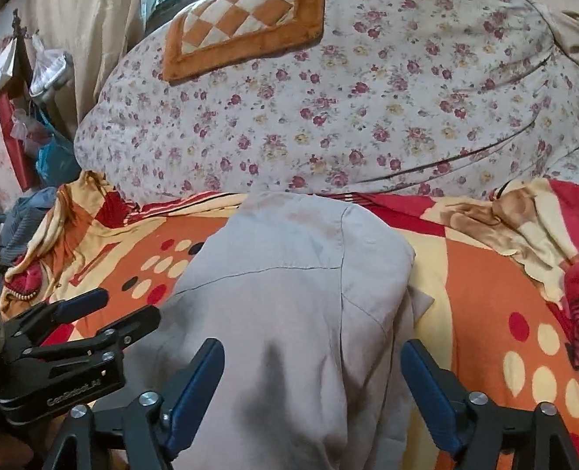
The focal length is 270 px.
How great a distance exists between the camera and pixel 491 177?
0.37m

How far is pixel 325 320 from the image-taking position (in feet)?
0.49

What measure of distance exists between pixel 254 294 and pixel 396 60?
0.49m

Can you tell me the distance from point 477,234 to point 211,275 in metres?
0.34

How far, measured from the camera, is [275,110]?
493mm

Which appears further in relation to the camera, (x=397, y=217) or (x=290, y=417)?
(x=397, y=217)

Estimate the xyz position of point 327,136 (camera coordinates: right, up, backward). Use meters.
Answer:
(0.065, 0.178, -0.459)

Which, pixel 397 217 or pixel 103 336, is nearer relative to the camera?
pixel 103 336

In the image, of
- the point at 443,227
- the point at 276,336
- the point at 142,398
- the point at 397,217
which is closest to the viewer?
the point at 142,398

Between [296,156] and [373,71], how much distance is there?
8.90 inches

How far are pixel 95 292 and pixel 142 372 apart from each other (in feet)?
0.29

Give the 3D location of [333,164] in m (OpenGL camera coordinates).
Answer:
(0.076, 0.125, -0.461)

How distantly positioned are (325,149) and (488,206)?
29.9cm

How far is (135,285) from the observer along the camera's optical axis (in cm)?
35.5

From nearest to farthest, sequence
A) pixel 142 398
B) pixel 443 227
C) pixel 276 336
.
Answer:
pixel 142 398 < pixel 276 336 < pixel 443 227

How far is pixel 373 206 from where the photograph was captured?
42.8 cm

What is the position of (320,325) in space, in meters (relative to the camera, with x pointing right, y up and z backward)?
(0.017, -0.052, -0.148)

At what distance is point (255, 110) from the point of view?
1.673ft

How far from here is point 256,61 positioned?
481 mm

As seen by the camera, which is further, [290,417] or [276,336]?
[276,336]

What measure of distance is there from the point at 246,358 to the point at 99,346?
0.293ft

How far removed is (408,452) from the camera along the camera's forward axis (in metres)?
0.12

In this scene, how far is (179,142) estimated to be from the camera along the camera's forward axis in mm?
585
